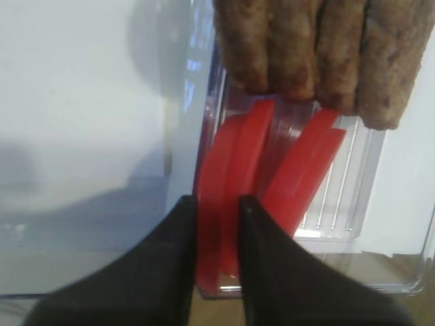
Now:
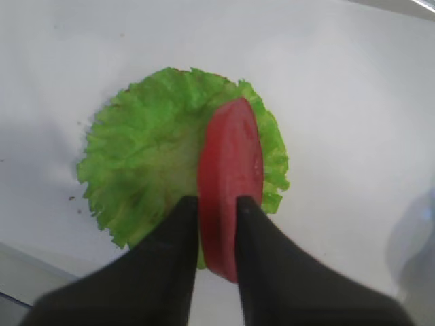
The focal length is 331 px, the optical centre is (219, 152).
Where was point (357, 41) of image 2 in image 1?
out of view
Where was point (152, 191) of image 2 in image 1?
out of view
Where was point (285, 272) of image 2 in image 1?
on the gripper
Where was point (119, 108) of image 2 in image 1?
out of view
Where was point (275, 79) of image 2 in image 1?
out of view
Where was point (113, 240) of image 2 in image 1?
out of view
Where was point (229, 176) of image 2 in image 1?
moved
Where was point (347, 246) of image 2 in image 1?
[76, 68]
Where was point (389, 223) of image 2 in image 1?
[119, 22]
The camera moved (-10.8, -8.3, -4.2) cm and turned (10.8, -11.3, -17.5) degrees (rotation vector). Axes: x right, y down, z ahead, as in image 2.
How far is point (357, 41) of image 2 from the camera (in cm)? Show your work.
In image 1: out of view, so can't triangulate
Depth: about 20.6 cm
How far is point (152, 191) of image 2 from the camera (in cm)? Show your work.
In image 1: out of view, so can't triangulate
Depth: about 18.9 cm
